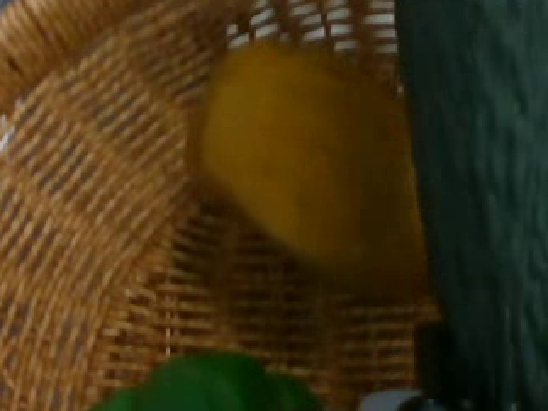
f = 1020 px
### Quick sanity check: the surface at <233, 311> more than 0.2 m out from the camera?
yep

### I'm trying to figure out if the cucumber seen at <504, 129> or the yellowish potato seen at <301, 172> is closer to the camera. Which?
the cucumber

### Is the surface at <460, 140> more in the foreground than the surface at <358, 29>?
yep

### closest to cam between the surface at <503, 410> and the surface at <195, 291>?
the surface at <503, 410>

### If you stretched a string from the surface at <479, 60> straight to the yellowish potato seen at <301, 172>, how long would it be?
around 0.114 m

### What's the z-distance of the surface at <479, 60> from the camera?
around 0.143 m

